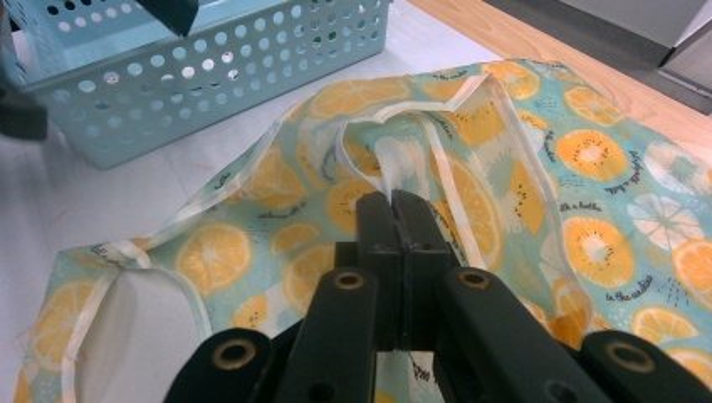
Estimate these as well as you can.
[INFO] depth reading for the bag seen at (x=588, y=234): 0.222m
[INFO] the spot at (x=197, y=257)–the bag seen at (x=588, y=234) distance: 0.241m
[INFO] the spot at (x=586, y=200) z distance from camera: 0.234m
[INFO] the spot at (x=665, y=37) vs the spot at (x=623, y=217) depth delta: 1.008m
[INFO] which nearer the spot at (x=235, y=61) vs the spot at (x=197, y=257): The spot at (x=197, y=257)
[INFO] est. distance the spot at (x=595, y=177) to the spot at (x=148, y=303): 0.296m
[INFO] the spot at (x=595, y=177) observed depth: 0.245m
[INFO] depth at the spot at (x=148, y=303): 0.214m
